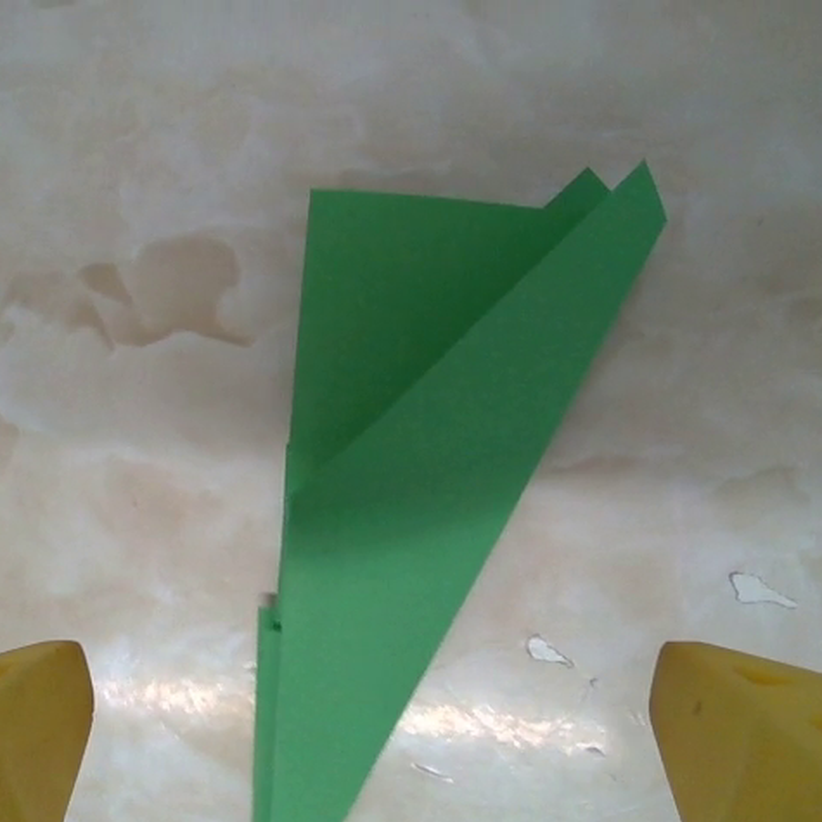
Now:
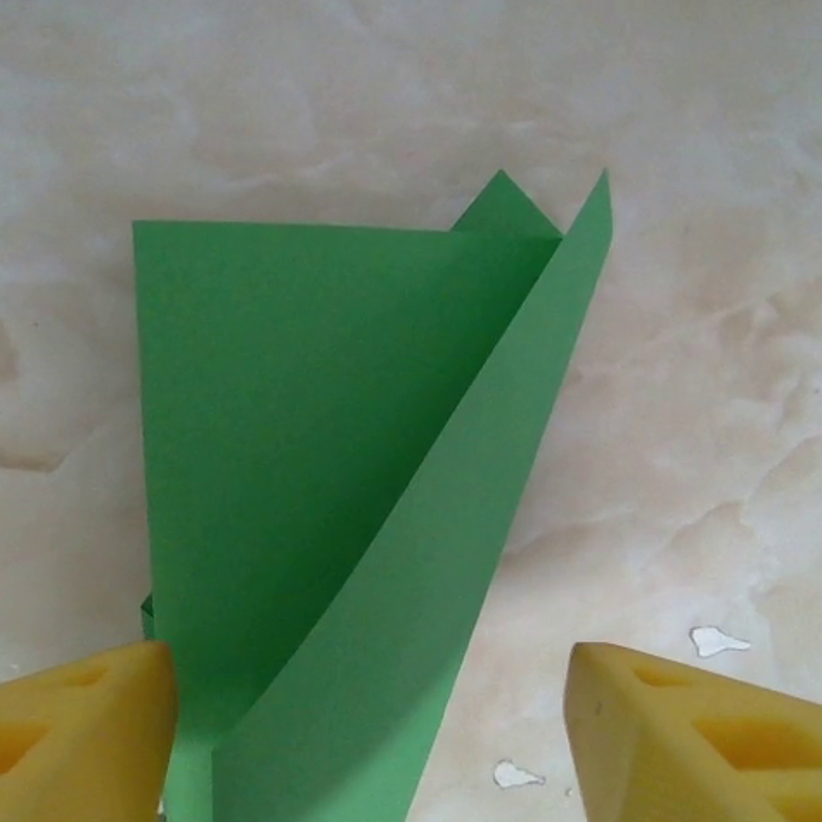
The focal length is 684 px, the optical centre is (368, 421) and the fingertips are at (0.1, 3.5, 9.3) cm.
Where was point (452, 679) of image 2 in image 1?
[493, 536]
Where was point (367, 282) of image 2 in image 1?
[462, 239]
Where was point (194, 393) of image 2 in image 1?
[335, 301]
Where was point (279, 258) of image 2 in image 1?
[401, 218]
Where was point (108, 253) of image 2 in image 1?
[296, 211]
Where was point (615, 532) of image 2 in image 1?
[661, 468]
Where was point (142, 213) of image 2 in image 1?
[319, 186]
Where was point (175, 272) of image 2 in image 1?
[332, 224]
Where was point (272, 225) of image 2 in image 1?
[400, 197]
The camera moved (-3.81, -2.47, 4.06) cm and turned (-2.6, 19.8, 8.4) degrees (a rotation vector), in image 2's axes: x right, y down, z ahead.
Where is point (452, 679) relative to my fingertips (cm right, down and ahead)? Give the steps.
Same point in image 1: (493, 536)
Lens distortion: small
Without the rotation = (493, 536) rotated by (2.6, -19.8, -8.4) degrees = (268, 502)
Parallax in x = 268 - 452 = -184 px
Pixels from centre = 268 - 368 = -100 px
Depth = (focal length * move right - pixels from centre * move ahead) / parallax = (684 * (-3.81) - (-100) * 4.06) / (-184) = (-2606.04 - (-406)) / (-184) = -2200.04 / (-184) = 12.0 cm
Right of the camera = (x - centre x) * depth / focal length = (452 - 368) * 12.0 / 684 = 1.5 cm
Down from the camera = (y - centre y) * depth / focal length = (679 - 421) * 12.0 / 684 = 4.5 cm
From the fingertips = (right, down, depth) - fingertips = (1.5, 4.5, 12.0) - (0.1, 3.5, 9.3) = (1.4, 1.0, 2.7) cm
Between the fingers? no
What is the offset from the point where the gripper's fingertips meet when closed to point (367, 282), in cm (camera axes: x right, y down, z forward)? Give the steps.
Same point in image 1: (462, 239)
Lens distortion: small
Without the rotation = (462, 239) rotated by (2.6, -19.8, -8.4) degrees = (192, 207)
Parallax in x = 192 - 367 = -175 px
Pixels from centre = 192 - 368 = -176 px
Depth = (focal length * move right - pixels from centre * move ahead) / parallax = (684 * (-3.81) - (-176) * 4.06) / (-175) = (-2606.04 - (-714.56)) / (-175) = -1891.48 / (-175) = 10.8 cm
Right of the camera = (x - centre x) * depth / focal length = (367 - 368) * 10.8 / 684 = 0.0 cm
Down from the camera = (y - centre y) * depth / focal length = (282 - 421) * 10.8 / 684 = -2.2 cm
From the fingertips = (right, down, depth) - fingertips = (0.0, -2.2, 10.8) - (0.1, 3.5, 9.3) = (-0.1, -5.7, 1.5) cm
Between the fingers? no
